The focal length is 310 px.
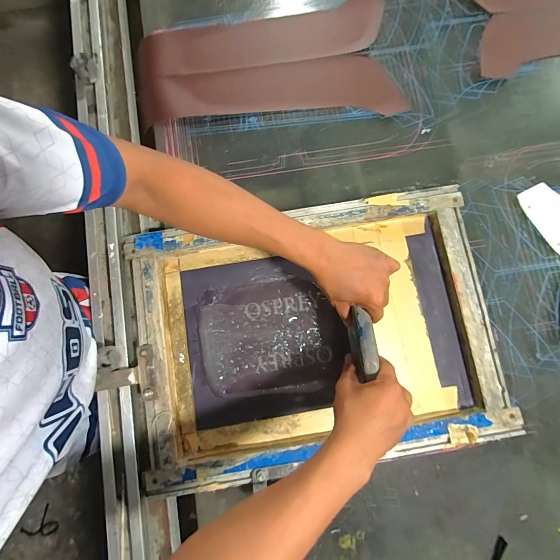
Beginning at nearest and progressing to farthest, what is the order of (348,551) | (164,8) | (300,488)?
(300,488) < (348,551) < (164,8)

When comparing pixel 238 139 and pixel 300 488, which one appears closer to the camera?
pixel 300 488

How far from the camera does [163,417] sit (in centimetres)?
45.8

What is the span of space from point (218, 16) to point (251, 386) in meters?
0.695

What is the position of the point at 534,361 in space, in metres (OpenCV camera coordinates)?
(0.409, 0.130, 0.519)

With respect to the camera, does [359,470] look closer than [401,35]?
Yes

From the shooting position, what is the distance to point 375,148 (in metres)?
0.555

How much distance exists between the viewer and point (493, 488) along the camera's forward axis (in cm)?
48.1

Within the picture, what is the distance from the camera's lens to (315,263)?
35.7 centimetres

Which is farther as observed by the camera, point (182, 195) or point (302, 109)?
point (302, 109)

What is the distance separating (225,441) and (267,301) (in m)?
0.224

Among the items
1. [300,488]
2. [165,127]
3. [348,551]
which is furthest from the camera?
[165,127]

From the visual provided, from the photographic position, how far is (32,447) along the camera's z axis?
0.907ft

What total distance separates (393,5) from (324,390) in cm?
74.7

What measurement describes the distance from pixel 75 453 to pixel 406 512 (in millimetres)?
507

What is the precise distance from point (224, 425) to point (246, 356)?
11.0 cm

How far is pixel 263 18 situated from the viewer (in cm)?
57.2

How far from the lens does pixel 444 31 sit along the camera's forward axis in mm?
596

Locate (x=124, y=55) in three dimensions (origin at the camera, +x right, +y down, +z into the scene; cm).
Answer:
(-28.8, -41.4, 52.9)

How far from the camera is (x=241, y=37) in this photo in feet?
1.816

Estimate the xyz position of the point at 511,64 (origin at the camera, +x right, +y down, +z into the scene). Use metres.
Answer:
(0.449, -0.423, 0.597)

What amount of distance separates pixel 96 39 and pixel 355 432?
75.2 cm

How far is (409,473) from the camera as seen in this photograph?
496mm
